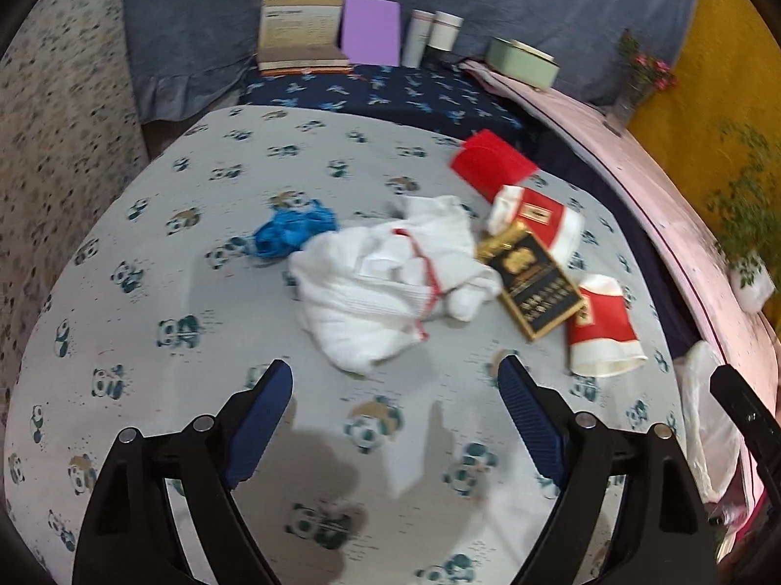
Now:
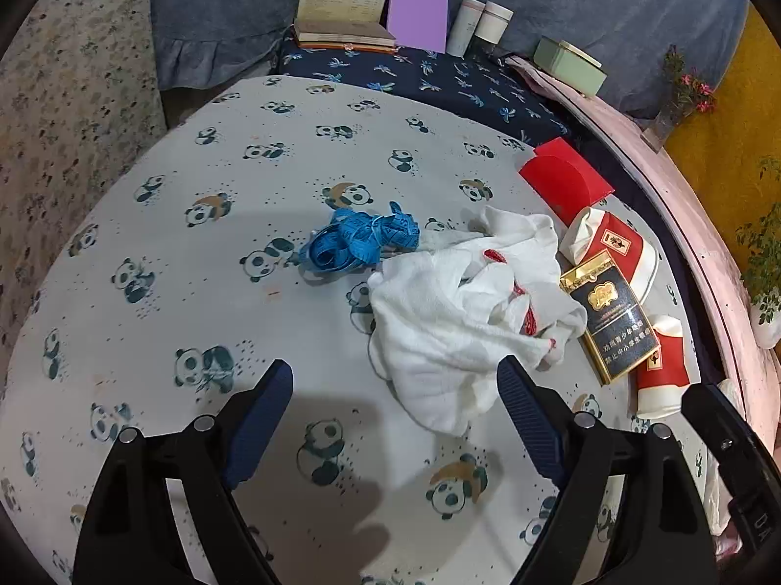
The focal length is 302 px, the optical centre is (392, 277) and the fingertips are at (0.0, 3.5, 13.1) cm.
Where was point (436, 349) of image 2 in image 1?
[338, 301]
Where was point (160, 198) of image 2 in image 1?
[146, 216]
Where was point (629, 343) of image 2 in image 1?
[550, 300]
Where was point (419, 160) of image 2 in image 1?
[354, 166]
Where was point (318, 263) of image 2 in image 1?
[259, 251]
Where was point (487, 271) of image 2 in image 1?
[388, 243]
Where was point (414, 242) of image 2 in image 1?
[331, 228]
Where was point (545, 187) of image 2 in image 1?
[473, 176]
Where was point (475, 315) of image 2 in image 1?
[374, 275]
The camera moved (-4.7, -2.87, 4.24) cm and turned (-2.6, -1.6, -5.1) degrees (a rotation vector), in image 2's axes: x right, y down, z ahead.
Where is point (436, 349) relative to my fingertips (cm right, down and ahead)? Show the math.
Same point in image 1: (338, 301)
Lens distortion: small
With the camera's turn undone = (338, 301) rotated by (2.6, 1.6, 5.1) degrees = (345, 283)
Parallax in x = 345 − 436 = -91 px
Pixels from centre = 345 − 392 = -47 px
Depth = (focal length × move right − pixels from centre × move ahead) / parallax = (302 × (-4.7) − (-47) × 4.24) / (-91) = (-1419.4 − (-199.28)) / (-91) = -1220.12 / (-91) = 13.4 cm
Right of the camera = (x − centre x) × depth / focal length = (436 − 392) × 13.4 / 302 = 2.0 cm
Down from the camera = (y − centre y) × depth / focal length = (349 − 277) × 13.4 / 302 = 3.2 cm
Offset = (right, down, depth) − fingertips = (2.0, 3.2, 13.4) − (0.0, 3.5, 13.1) = (2.0, -0.3, 0.3) cm
Is that point where the fingertips would close? maybe
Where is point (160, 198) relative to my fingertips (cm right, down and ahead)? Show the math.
Same point in image 1: (146, 216)
Lens distortion: too large to triangulate
Depth by eye ≈ 17.1 cm
Right of the camera ≈ -17.5 cm
Down from the camera ≈ -5.9 cm
Offset = (right, down, depth) − fingertips = (-17.5, -5.9, 17.1) − (0.0, 3.5, 13.1) = (-17.5, -9.4, 4.0) cm
Is that point where the fingertips would close? no
